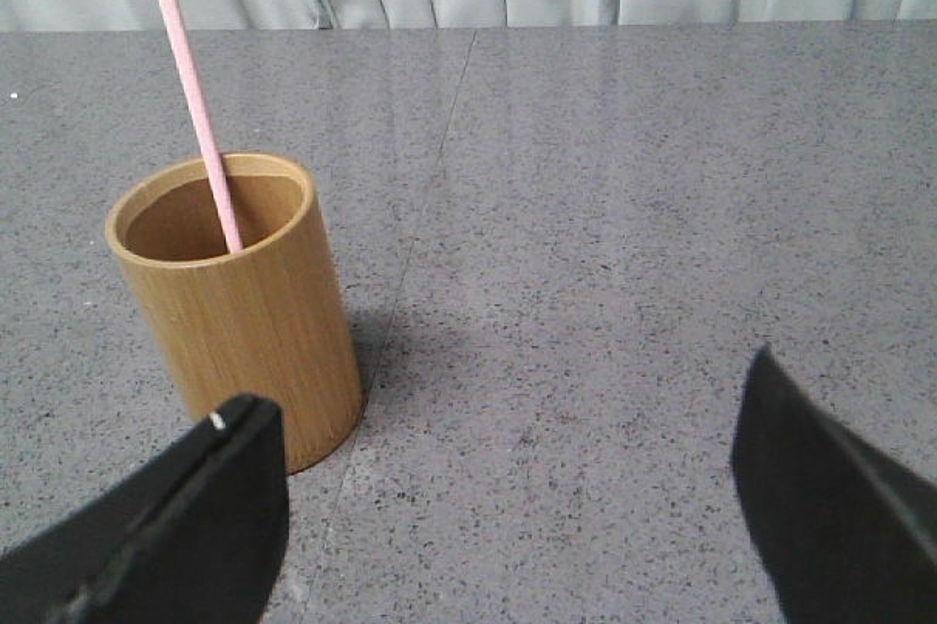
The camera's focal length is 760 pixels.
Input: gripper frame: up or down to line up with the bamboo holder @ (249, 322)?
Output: It's down.
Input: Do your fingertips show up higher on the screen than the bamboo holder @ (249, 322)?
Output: No.
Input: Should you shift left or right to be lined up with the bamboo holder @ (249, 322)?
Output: For the bamboo holder @ (249, 322), it's left.
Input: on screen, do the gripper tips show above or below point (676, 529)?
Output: In the frame, the gripper tips are above point (676, 529).
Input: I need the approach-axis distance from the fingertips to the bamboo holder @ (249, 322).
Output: Close to 17.2 cm.
